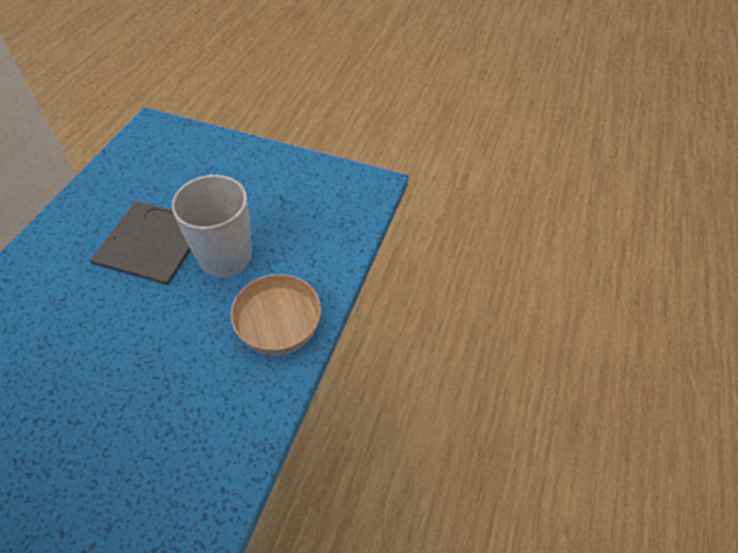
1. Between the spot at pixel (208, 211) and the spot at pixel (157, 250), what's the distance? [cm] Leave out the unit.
9.7
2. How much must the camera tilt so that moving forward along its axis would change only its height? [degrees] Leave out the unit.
36
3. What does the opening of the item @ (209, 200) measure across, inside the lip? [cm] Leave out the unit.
9.2
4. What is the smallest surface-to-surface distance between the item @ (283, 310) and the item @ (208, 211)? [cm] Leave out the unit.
4.3
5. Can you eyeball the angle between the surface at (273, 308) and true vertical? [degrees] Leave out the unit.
90
